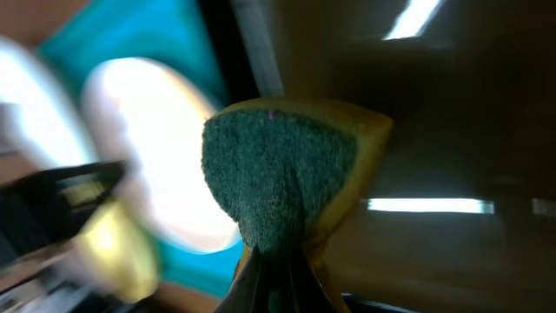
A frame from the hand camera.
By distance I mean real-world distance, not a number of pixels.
How far is the spot at pixel (108, 193) located from the spot at pixel (464, 15)? Roughly 12.2 inches
Find the depth of the spot at pixel (507, 126). Roughly 4.8 inches
Straight-line distance, the spot at pixel (514, 217) to the spot at pixel (142, 248)? Roughly 14.6 inches
the depth at the spot at pixel (514, 217)? Roughly 5.3 inches
What's the length of the vector from the spot at pixel (507, 126) to the spot at pixel (17, 228)? Roughly 12.8 inches
How much extra depth does the spot at pixel (464, 189) have over the spot at pixel (464, 15)? Roughly 1.1 inches
What's the range from the camera to the spot at pixel (108, 193)? Roughly 11.0 inches
